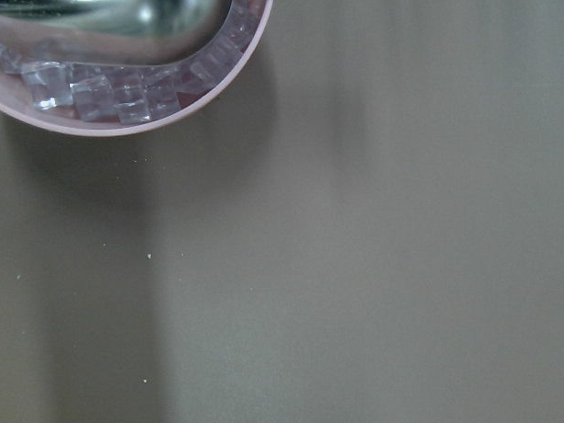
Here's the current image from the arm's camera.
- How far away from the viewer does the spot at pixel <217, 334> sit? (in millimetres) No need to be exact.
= 343
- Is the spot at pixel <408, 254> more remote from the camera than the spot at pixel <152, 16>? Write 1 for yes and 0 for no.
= 1
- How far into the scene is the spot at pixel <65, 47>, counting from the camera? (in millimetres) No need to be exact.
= 248
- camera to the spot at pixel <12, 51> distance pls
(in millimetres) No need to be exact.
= 256
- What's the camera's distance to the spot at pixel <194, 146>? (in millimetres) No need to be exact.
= 335
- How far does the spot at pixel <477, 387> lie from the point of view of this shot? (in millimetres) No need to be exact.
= 364
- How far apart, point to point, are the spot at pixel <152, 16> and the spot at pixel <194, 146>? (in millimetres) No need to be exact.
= 118
